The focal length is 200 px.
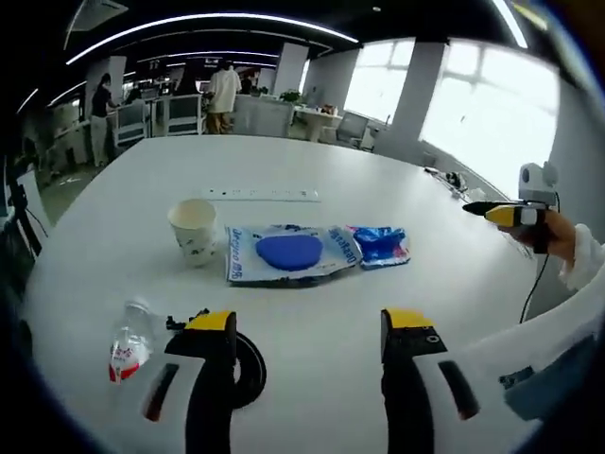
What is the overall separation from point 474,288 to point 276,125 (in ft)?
5.141

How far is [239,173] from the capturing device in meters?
0.525

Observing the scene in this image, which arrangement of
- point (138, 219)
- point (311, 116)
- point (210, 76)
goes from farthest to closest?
point (311, 116) > point (210, 76) > point (138, 219)

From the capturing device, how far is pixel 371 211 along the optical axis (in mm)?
514

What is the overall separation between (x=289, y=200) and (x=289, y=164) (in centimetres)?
24.7

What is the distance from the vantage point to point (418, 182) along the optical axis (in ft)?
2.972

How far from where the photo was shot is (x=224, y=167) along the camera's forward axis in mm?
542

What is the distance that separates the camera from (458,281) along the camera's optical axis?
1.170 ft

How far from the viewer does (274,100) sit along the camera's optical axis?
1336mm

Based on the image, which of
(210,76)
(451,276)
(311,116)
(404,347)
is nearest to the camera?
(404,347)

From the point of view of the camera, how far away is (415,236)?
46.4 centimetres

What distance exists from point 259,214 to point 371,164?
706 millimetres

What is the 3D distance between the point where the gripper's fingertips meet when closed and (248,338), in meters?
0.130

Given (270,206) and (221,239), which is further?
(270,206)

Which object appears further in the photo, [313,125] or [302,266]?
[313,125]

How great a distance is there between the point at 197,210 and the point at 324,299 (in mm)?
223

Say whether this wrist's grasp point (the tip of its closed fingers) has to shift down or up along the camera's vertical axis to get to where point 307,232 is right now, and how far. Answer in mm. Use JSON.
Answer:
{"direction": "up", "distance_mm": 38}

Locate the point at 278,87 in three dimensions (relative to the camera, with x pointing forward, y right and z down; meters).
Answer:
(4.584, -0.863, -3.848)

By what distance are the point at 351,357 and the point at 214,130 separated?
2813mm

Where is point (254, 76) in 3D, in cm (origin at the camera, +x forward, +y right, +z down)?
(450.4, -159.7, -436.7)

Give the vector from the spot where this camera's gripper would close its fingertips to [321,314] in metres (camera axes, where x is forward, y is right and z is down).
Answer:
(0.126, 0.020, 0.070)

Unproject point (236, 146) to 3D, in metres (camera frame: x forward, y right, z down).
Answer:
(0.725, -0.292, -0.319)

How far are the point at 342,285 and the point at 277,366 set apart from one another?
0.526 feet

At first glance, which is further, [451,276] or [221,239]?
[451,276]

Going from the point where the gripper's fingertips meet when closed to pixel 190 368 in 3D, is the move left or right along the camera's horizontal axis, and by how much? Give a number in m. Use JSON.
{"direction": "left", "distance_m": 0.041}

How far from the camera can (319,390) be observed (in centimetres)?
16.5

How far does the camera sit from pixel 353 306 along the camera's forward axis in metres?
0.269
